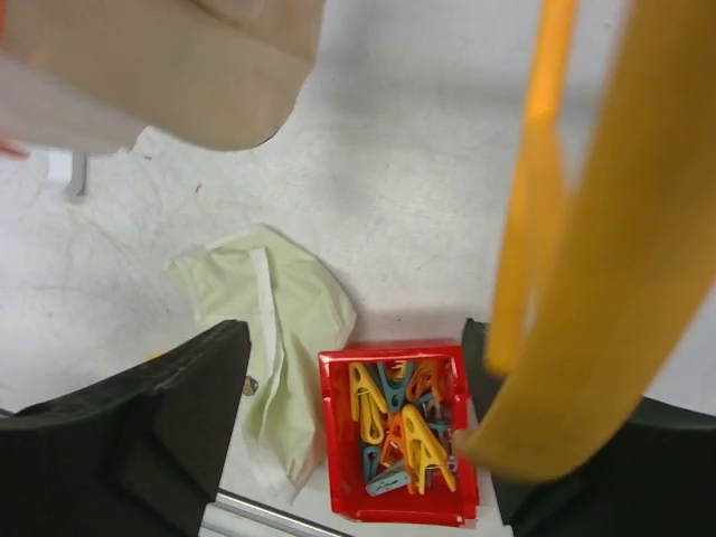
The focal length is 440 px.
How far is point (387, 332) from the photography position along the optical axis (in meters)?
0.436

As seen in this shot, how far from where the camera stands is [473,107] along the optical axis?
0.405 meters

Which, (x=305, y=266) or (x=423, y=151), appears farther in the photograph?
(x=305, y=266)

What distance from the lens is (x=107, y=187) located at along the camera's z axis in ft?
1.635

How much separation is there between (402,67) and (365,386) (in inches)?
11.93

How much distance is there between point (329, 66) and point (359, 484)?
1.346 feet

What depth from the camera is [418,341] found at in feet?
1.365

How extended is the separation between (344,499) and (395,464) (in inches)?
2.53

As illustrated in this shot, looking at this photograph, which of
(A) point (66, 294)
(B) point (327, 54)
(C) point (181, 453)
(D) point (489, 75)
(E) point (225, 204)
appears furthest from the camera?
(A) point (66, 294)

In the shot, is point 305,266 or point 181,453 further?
point 305,266

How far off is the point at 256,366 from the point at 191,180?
0.211m

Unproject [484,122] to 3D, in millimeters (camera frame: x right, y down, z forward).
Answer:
(119, -133, 404)

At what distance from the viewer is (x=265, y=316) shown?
458 mm

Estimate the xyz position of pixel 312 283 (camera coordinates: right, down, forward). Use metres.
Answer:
(-0.044, 0.017, 0.448)

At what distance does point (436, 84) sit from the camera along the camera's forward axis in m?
0.411

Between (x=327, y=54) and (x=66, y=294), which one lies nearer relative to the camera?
(x=327, y=54)

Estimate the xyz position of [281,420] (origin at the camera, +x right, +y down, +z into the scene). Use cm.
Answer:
(-7.4, 15.3, 43.9)

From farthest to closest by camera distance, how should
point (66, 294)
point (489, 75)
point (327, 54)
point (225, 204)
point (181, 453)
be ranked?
point (66, 294)
point (225, 204)
point (327, 54)
point (489, 75)
point (181, 453)

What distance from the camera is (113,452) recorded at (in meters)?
0.079

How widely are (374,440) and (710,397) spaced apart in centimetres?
29.5

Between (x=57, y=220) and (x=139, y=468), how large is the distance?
1.767ft

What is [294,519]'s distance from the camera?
473 mm

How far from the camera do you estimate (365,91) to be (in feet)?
1.399
